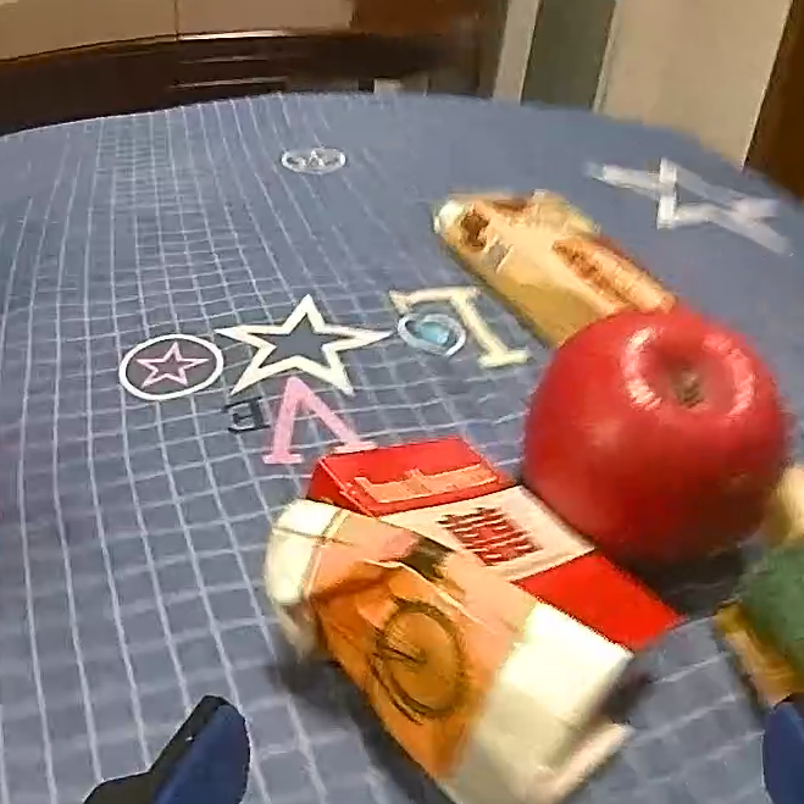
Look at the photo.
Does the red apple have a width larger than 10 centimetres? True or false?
false
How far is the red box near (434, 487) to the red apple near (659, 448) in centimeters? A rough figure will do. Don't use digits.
six centimetres
